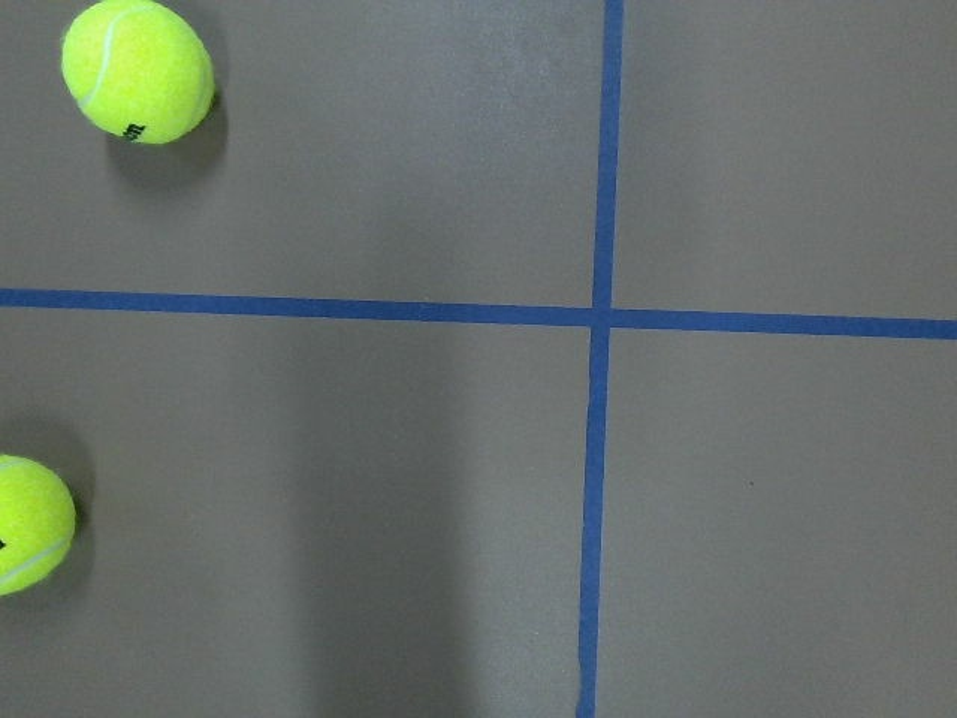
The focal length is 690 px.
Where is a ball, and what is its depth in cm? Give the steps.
Location: (138, 68)
Edge pixels: (76, 101), (199, 39)
Span in pixels = sqrt((199 - 76)^2 + (101 - 39)^2) = 138 px
Actual span ≈ 6.6 cm
Depth = focal length * actual span / span in pixels = 690 * 6.6 / 138 = 33.0 cm
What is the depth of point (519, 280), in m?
0.37
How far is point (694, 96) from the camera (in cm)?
36.4
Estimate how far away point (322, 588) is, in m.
0.37
